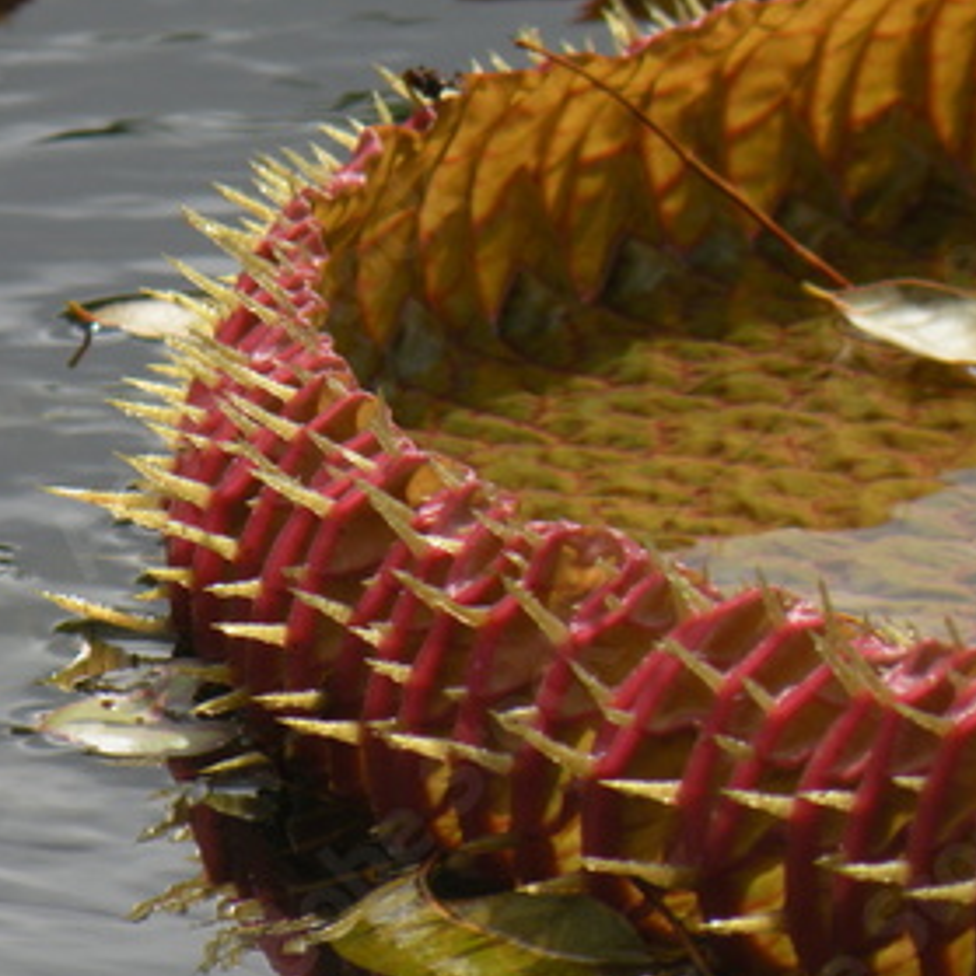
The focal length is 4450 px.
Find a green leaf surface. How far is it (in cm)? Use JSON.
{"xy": [498, 942], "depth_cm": 90.1}
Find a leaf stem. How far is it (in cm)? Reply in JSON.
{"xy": [697, 166], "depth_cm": 109.1}
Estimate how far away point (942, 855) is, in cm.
83.0
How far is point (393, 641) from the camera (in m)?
0.919
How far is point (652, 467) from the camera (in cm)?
106.1
